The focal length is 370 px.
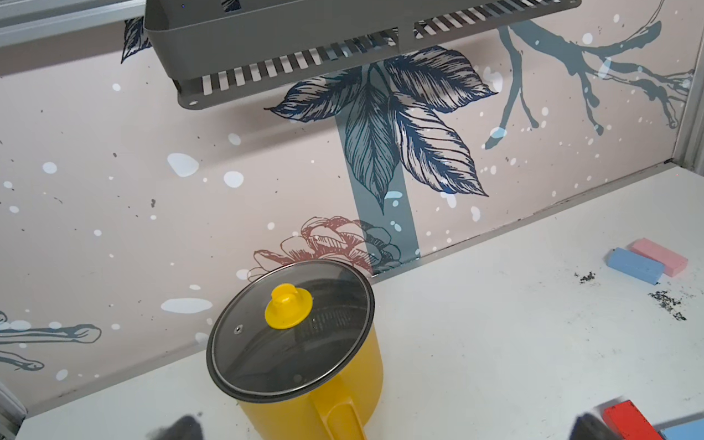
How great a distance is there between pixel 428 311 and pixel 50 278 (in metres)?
0.49

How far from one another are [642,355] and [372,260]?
0.38 metres

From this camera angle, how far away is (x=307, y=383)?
0.33 m

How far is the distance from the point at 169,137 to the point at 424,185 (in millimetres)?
359

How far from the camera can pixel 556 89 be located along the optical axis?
572 millimetres

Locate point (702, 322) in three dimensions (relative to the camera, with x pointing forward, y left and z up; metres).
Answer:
(0.404, -0.414, -0.114)

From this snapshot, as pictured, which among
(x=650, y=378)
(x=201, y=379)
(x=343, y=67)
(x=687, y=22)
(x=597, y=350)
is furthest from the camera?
(x=687, y=22)

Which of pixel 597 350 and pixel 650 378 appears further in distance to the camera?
pixel 597 350

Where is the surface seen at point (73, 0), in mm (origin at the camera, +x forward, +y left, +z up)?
(357, 247, 184)

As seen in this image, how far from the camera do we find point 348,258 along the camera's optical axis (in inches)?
24.04

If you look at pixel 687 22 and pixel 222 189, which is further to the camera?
pixel 687 22

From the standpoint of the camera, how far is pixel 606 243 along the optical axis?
0.54 meters

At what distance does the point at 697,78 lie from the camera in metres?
0.61

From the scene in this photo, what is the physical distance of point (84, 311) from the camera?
0.54 m

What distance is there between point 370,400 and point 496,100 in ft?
1.43

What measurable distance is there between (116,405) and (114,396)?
19 millimetres

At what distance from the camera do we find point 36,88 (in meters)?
0.42

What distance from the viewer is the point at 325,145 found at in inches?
20.63

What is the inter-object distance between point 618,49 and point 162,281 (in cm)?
76.9

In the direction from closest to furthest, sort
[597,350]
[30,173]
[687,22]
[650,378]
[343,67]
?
1. [343,67]
2. [650,378]
3. [597,350]
4. [30,173]
5. [687,22]

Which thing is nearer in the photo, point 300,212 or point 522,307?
point 522,307

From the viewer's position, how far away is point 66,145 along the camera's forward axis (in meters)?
0.45

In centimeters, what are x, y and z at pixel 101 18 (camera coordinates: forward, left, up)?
(37.2, 23.3, 17.7)
